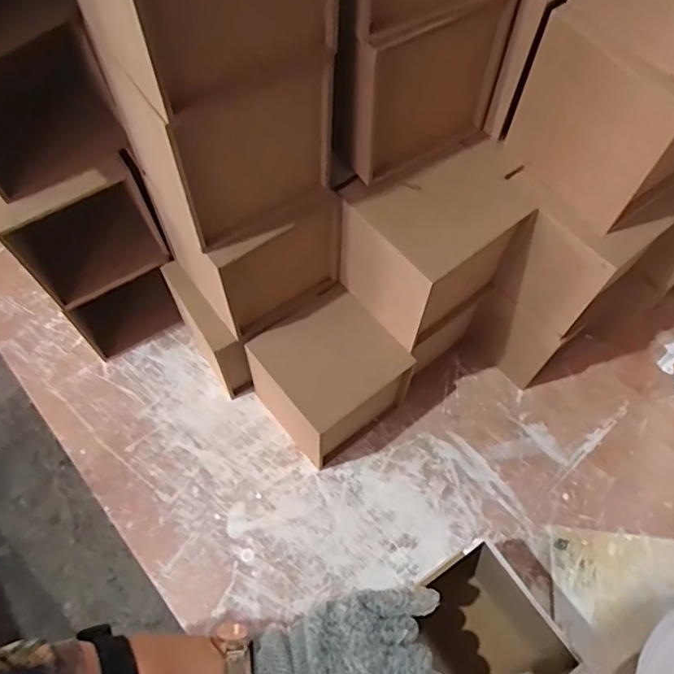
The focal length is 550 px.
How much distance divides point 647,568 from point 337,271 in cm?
40.0

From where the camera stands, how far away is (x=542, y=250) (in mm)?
454

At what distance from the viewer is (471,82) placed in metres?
0.42

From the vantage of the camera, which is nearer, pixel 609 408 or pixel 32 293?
pixel 609 408

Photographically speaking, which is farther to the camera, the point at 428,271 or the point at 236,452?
the point at 236,452

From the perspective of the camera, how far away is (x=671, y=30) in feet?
1.06

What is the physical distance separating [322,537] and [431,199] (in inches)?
12.66

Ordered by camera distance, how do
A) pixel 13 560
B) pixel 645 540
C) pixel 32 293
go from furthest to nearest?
pixel 13 560
pixel 32 293
pixel 645 540

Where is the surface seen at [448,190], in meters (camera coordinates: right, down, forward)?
(0.085, -0.112, 0.434)

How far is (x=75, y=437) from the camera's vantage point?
567 mm

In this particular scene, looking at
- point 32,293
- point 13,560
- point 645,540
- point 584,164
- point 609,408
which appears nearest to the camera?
point 584,164

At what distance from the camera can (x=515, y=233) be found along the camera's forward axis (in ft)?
1.50

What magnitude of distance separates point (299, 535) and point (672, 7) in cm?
47.7

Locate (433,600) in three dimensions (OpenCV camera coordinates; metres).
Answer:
(0.070, 0.192, 0.393)

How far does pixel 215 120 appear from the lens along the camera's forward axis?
0.32 metres

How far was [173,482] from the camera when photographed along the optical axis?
1.791 ft

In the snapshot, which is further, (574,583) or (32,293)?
(32,293)

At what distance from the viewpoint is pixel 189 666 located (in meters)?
0.34

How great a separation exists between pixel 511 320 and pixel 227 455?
314 mm

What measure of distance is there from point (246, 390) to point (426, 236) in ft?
0.89

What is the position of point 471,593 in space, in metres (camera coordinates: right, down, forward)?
(0.121, 0.232, 0.488)

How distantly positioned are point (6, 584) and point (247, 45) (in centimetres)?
135.8

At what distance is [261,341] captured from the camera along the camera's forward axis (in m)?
0.50
